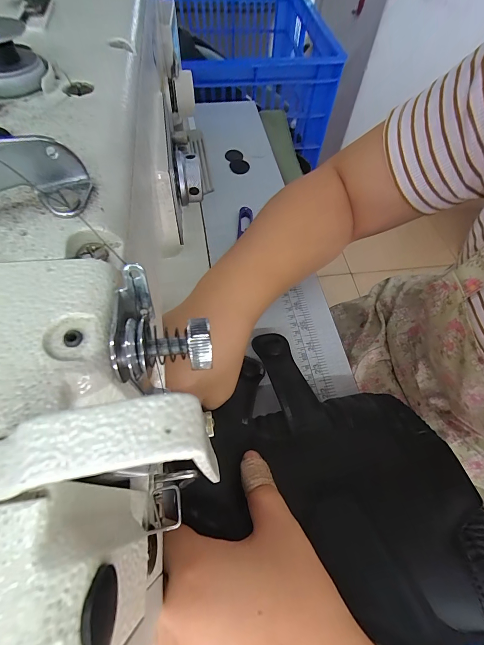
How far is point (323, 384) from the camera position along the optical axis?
0.31 m

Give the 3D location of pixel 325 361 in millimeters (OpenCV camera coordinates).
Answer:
(86, 40, 320)

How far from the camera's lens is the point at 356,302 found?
0.54 m

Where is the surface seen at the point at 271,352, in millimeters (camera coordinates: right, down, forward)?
(28, 28, 294)

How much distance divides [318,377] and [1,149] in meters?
0.29

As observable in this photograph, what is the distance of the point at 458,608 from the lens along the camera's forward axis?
0.515ft

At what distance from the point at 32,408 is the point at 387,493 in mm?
216

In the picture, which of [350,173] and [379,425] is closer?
[379,425]

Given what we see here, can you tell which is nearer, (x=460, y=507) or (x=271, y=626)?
(x=271, y=626)

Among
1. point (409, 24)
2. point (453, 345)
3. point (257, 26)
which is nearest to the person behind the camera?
point (453, 345)

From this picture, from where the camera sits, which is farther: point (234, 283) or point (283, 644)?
point (234, 283)

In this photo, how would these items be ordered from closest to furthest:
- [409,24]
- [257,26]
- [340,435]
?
[340,435] < [257,26] < [409,24]

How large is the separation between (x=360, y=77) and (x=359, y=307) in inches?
39.04

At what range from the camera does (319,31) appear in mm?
664

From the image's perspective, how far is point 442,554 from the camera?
173mm

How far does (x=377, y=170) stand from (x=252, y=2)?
0.91 metres

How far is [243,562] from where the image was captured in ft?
0.48

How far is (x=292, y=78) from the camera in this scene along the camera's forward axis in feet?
1.88

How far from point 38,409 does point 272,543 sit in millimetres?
143

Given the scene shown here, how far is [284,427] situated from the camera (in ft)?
0.79

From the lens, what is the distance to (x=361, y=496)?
0.20 metres

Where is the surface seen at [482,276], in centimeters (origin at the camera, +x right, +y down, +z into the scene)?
(18.1, -3.5, 23.5)

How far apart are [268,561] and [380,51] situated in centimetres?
142.3
